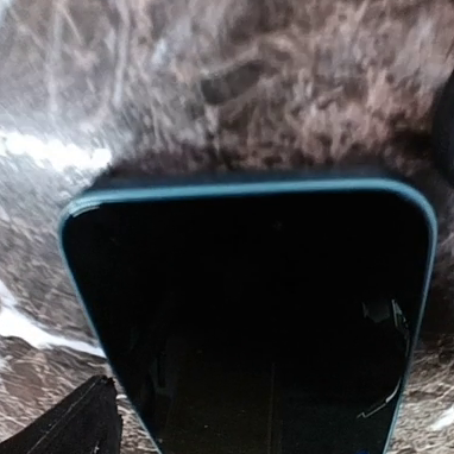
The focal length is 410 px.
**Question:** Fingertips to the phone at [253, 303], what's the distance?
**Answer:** About 0.032 m.

